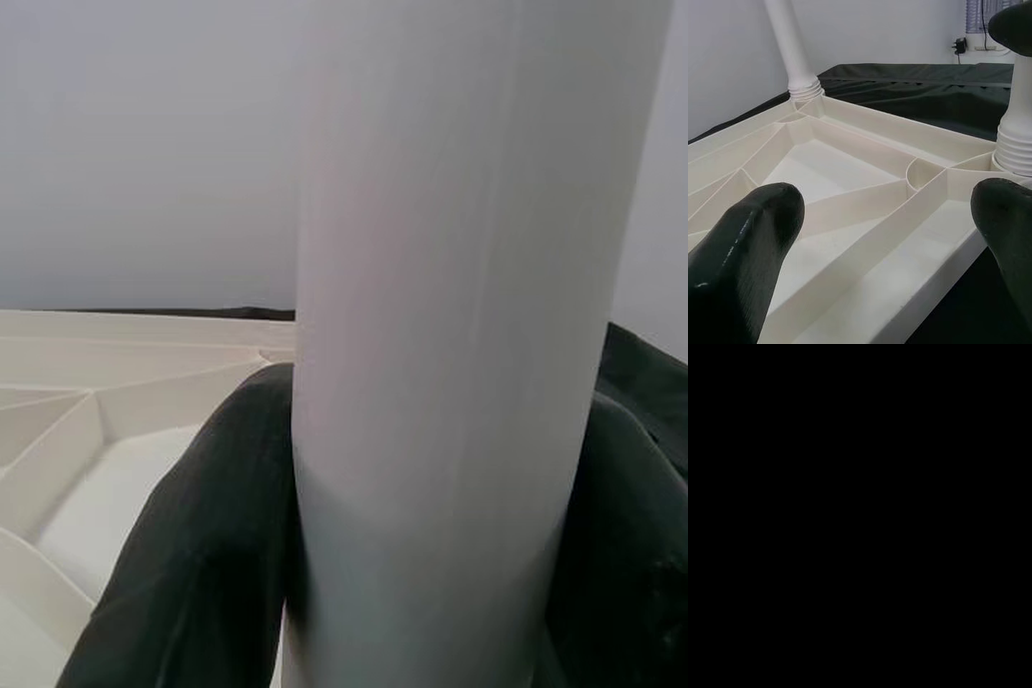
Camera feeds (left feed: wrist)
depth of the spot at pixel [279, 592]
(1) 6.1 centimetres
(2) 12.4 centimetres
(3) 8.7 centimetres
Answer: (1) 6.1 centimetres
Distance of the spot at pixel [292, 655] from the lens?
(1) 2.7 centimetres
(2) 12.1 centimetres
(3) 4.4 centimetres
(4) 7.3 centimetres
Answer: (4) 7.3 centimetres
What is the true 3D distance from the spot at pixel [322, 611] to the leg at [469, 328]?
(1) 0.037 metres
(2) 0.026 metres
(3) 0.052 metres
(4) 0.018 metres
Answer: (1) 0.037 metres
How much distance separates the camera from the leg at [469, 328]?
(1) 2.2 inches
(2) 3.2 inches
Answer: (1) 2.2 inches
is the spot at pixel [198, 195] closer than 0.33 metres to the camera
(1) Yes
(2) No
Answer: (2) No
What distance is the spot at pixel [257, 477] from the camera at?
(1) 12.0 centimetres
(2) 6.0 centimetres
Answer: (2) 6.0 centimetres
